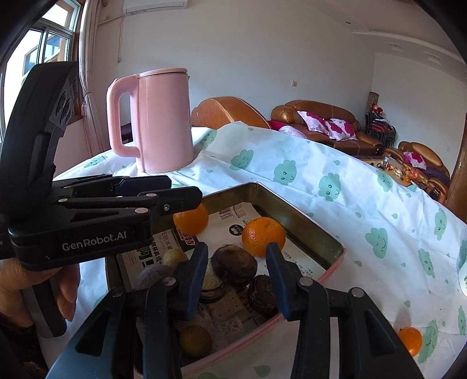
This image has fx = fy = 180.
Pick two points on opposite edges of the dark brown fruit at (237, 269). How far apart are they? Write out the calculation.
Real size ≈ 3.1 cm
Endpoints: (215, 251), (251, 280)
Apparent size = √((251 - 215)² + (280 - 251)²) = 46 px
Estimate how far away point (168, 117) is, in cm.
30.0
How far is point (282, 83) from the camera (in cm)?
223.0
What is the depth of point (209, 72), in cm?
184.3
